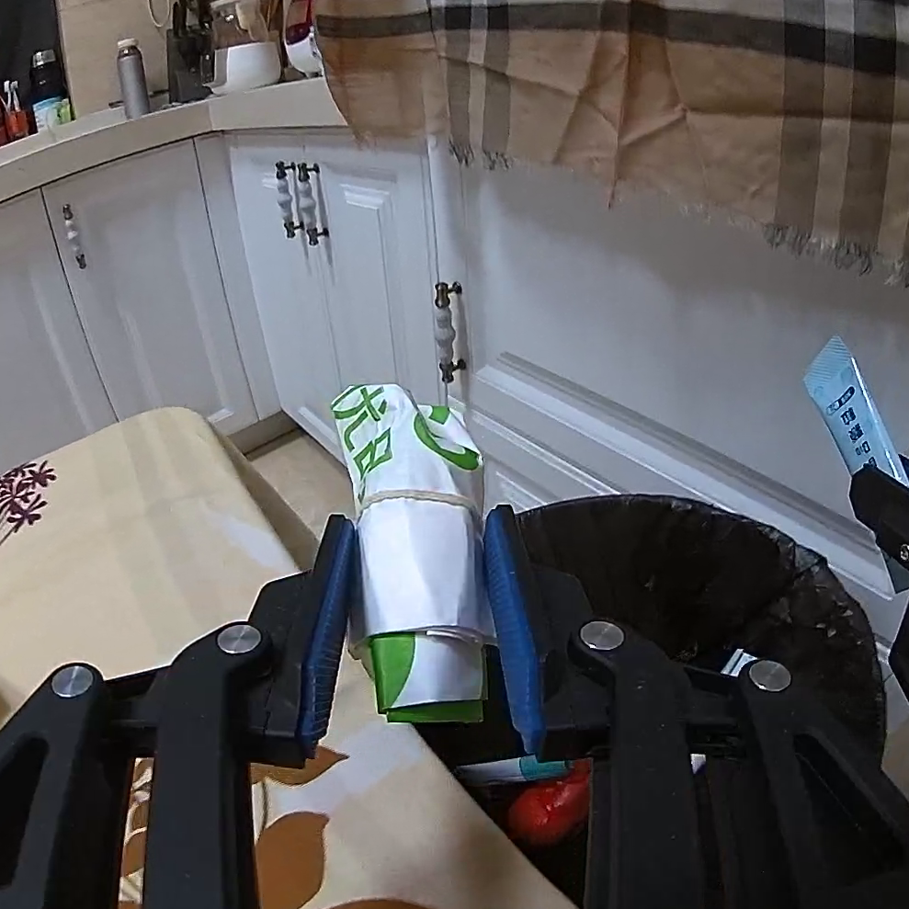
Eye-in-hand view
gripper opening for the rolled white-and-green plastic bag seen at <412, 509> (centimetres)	2.5
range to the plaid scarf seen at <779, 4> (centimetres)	19.3
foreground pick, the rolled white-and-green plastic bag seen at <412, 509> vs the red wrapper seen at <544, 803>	rolled white-and-green plastic bag
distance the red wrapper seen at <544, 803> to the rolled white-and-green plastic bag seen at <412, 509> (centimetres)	26.5
